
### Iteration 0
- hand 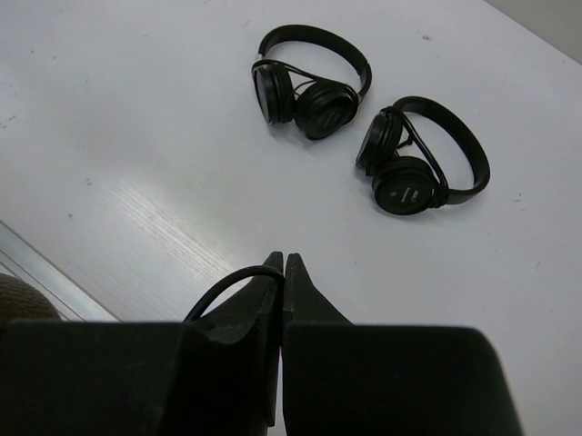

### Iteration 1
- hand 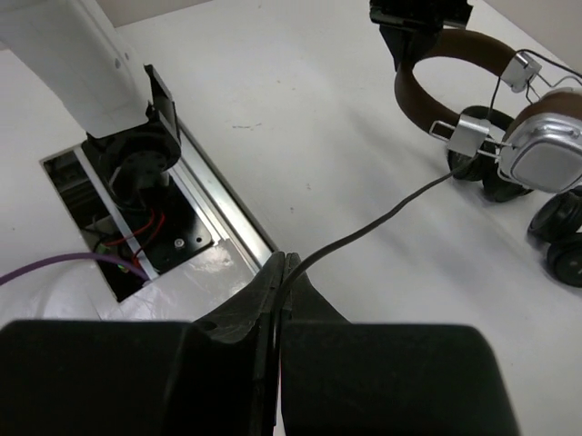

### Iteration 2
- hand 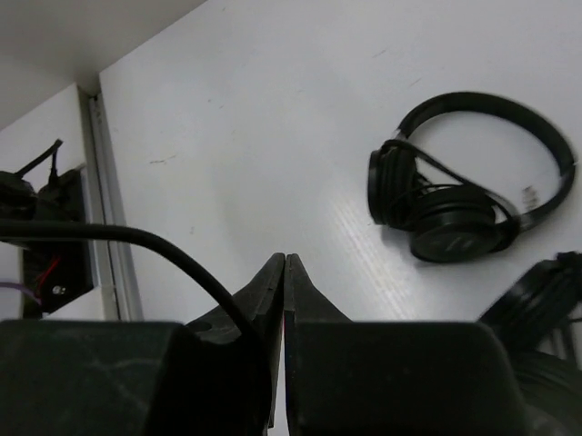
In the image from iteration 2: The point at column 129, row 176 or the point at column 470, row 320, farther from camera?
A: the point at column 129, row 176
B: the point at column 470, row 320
A
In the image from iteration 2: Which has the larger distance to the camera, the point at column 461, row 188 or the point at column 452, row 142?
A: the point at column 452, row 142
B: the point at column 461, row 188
A
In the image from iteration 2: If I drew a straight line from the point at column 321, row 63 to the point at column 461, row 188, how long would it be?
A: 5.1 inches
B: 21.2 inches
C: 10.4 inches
C
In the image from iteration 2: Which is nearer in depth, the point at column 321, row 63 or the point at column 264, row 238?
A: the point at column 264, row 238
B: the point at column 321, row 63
A
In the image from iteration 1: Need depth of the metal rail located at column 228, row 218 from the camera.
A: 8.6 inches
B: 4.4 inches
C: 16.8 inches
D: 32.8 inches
C
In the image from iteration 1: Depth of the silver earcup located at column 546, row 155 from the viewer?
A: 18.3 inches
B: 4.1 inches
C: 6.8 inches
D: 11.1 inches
D
